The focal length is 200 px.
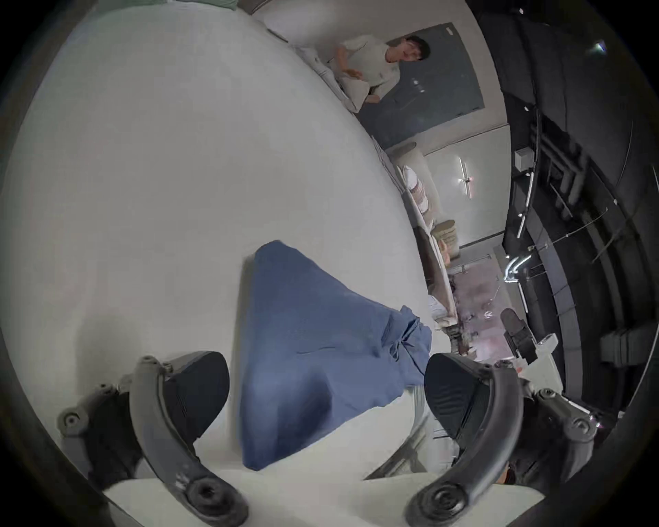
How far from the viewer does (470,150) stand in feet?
7.824

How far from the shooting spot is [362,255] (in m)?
0.308

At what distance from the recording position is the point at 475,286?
18.992ft

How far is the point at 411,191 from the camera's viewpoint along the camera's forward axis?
2.608 meters

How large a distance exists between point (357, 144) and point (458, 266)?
23.204ft

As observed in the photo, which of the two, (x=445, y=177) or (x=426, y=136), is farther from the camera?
(x=445, y=177)

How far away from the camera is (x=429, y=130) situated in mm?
2261

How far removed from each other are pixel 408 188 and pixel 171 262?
9.557 feet

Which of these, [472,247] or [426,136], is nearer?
[426,136]

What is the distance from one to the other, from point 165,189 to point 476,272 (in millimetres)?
7828

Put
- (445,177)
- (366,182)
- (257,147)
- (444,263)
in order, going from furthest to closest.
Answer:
(444,263) > (445,177) > (366,182) > (257,147)

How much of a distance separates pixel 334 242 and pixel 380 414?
253mm

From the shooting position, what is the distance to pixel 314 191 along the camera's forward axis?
24.8cm

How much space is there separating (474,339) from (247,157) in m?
8.063

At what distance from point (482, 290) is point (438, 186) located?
485.6 cm

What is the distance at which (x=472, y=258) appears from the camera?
553.6 cm

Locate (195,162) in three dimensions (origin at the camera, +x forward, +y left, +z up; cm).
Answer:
(11.6, 10.6, 7.9)

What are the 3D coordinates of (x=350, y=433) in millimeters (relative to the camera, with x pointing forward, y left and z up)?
(162, -22, -190)

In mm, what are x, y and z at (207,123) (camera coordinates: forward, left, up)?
(130, 117, 133)

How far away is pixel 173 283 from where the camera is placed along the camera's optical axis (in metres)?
0.088

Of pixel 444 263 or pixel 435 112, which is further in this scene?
pixel 444 263

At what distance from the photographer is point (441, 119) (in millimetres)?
2057

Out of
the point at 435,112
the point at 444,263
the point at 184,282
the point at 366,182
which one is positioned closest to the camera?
the point at 184,282
